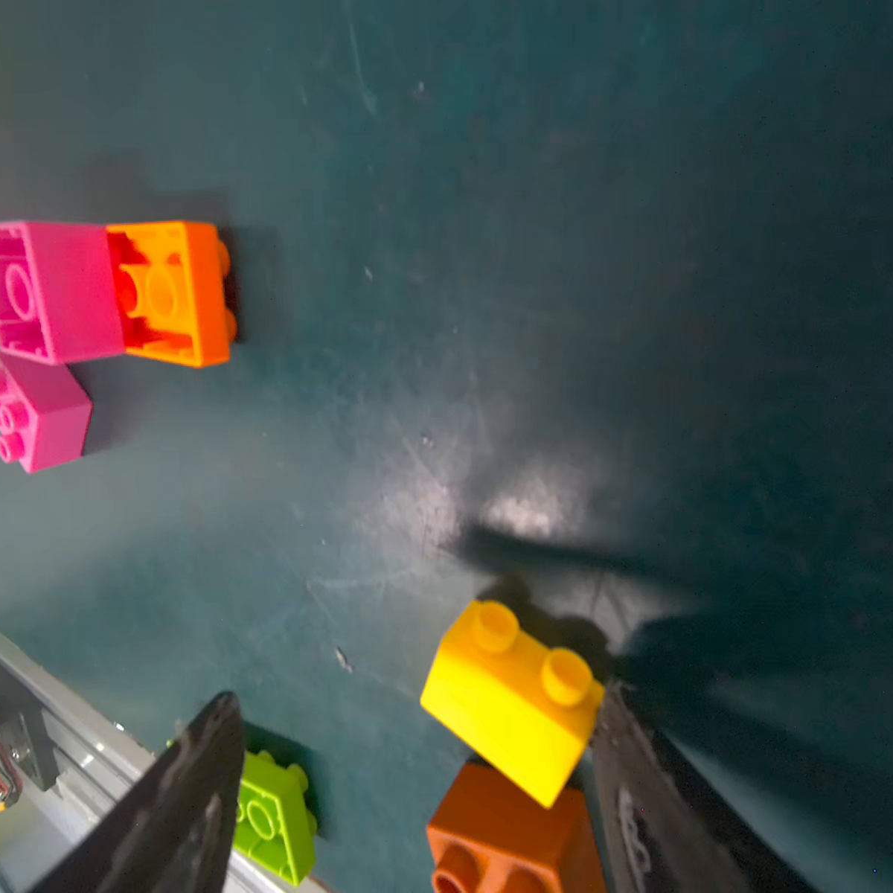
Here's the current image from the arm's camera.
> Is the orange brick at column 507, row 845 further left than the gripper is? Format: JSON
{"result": false}
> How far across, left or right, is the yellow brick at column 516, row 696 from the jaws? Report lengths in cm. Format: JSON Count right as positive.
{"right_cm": 2.0}
